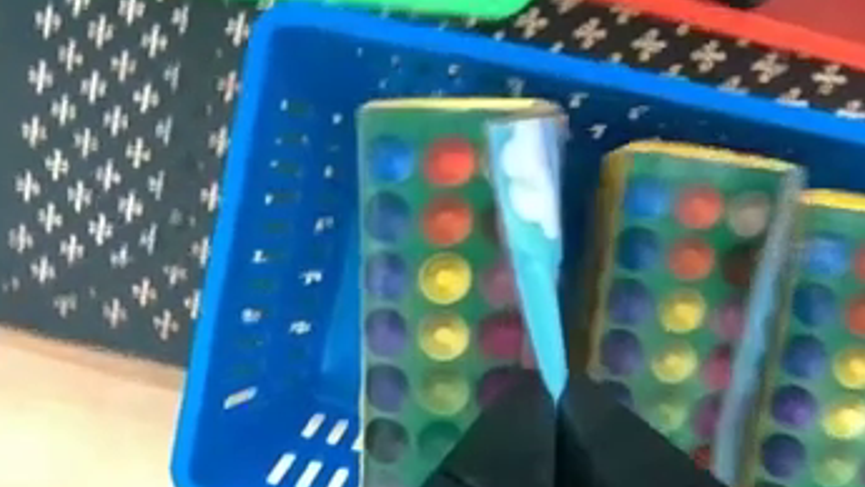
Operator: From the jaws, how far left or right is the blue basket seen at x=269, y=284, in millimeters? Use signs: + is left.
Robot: 61
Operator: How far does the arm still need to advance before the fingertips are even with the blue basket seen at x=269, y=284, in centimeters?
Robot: 8.3
